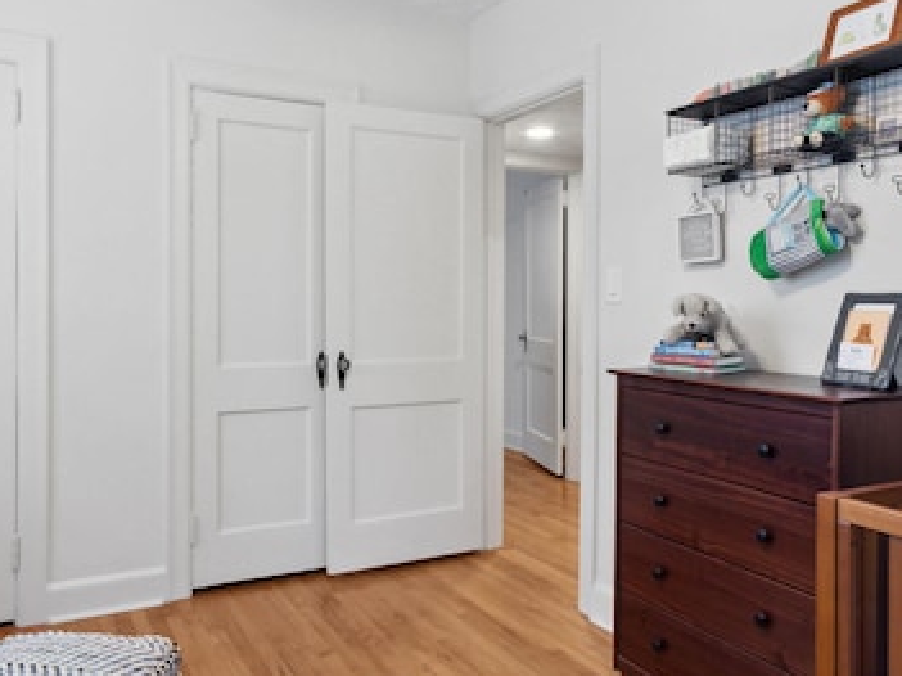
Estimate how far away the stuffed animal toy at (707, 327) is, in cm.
219.1
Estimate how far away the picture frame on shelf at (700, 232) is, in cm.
237.0
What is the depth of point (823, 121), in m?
1.878
